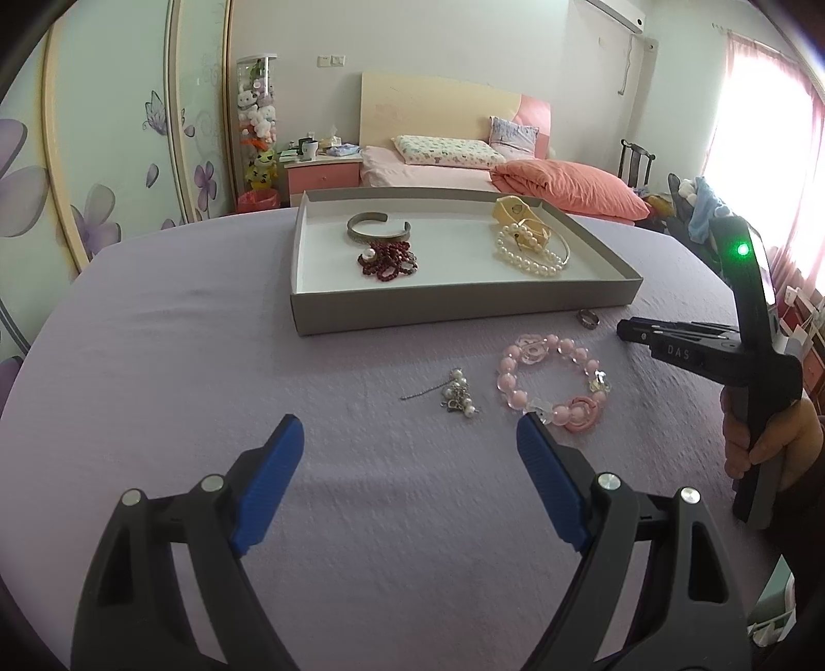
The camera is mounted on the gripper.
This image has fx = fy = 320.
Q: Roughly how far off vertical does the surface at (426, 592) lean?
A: 90 degrees
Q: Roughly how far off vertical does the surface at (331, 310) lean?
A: 1 degree
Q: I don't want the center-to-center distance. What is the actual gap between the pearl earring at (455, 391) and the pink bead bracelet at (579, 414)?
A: 19 mm
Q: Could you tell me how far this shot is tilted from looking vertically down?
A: 46 degrees
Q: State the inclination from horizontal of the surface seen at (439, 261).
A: 1 degree
